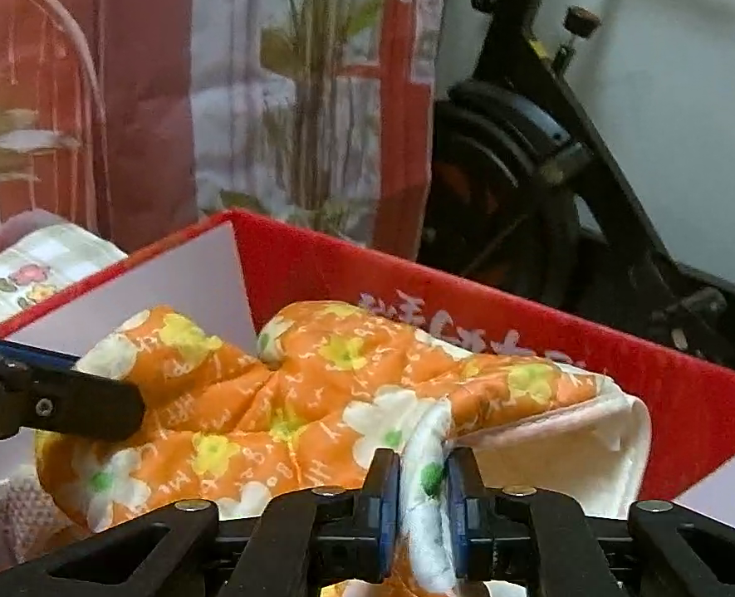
From the lens, point (72, 216) is about 629 mm away.
Between point (451, 296) and point (72, 216), the distance is 511 mm.
The vector from point (690, 496) to point (121, 472) has a length of 232 mm.
In camera coordinates, point (121, 472) has a depth of 177 mm.
